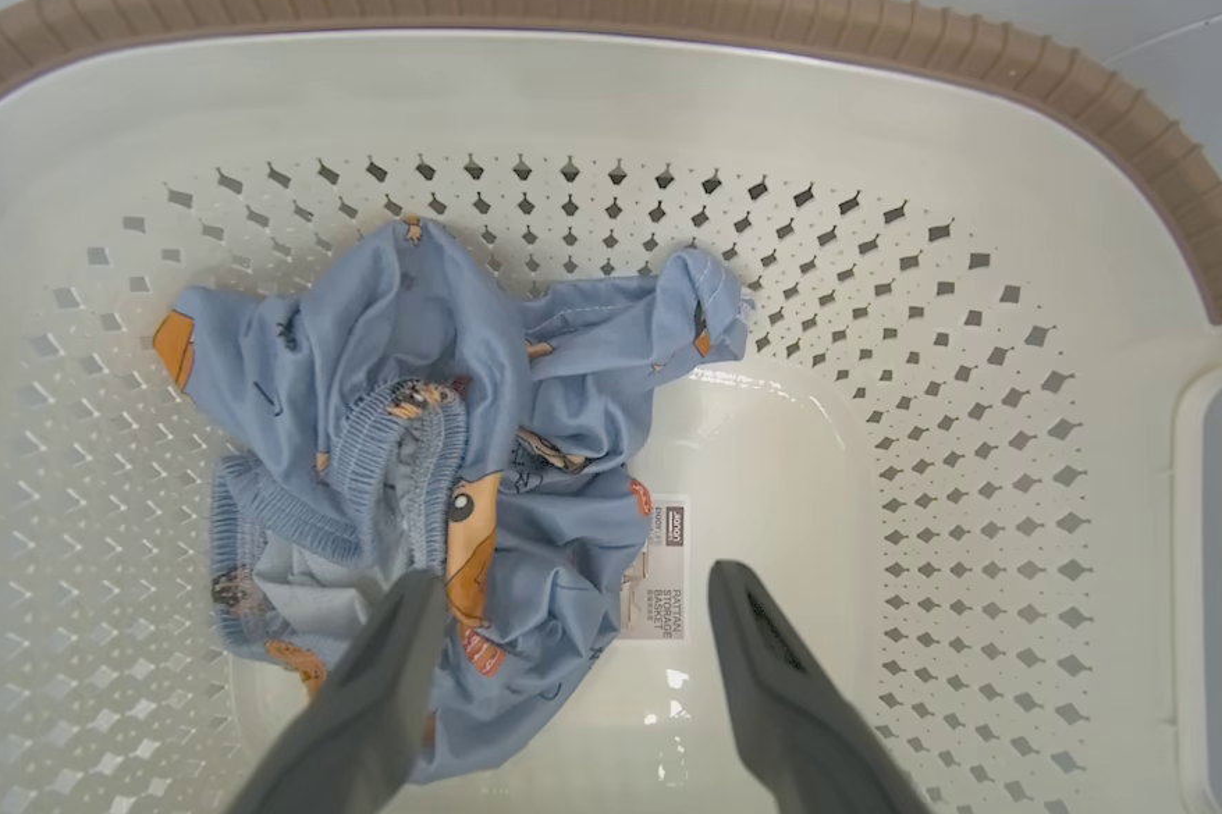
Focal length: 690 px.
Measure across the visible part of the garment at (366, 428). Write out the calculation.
Real span ≈ 15.2 cm
Opposite edges: (156, 333), (638, 551)
Apparent span = √((638 - 156)² + (551 - 333)²) = 529 px
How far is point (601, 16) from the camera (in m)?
0.133
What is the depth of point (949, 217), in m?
0.164
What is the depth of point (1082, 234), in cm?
14.7
